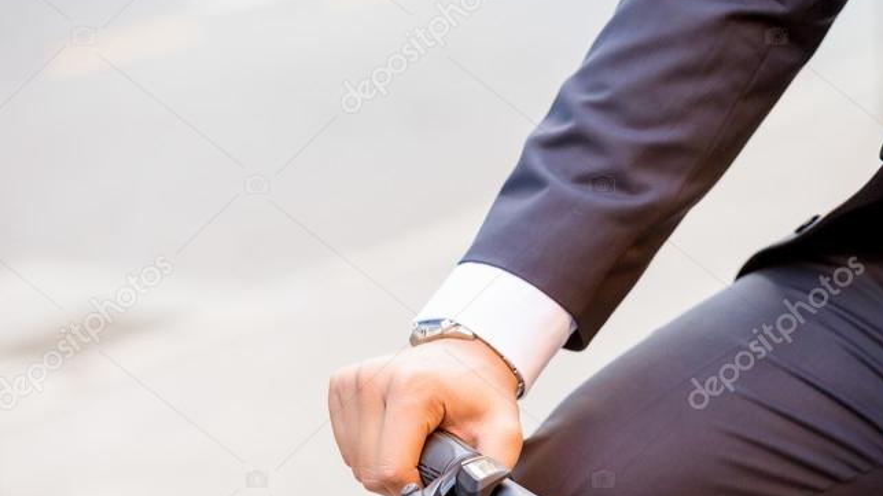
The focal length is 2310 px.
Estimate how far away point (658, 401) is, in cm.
151.9
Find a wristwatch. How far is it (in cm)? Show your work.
Pixel: (467, 335)
Edges: (416, 322), (526, 381)
Apparent span = sqrt((526 - 416)**2 + (381 - 322)**2) = 125 px
Physical span ~ 8.1 cm
Distance from the camera = focal length * physical span / apparent span = 2310 * 8.1 / 125 = 149.7 cm
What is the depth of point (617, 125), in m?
1.57
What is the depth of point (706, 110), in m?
1.61
